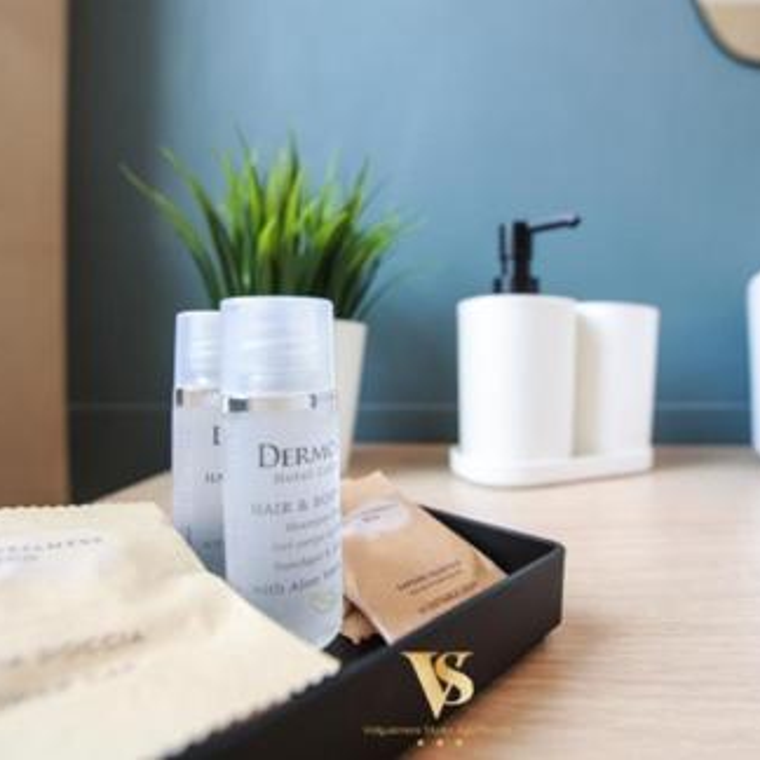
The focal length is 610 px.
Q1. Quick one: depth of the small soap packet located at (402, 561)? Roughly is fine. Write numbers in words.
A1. Nineteen centimetres.

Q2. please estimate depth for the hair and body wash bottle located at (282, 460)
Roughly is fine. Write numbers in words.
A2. Seventeen centimetres.

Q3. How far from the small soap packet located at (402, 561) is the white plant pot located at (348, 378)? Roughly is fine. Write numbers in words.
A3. Seventeen centimetres.

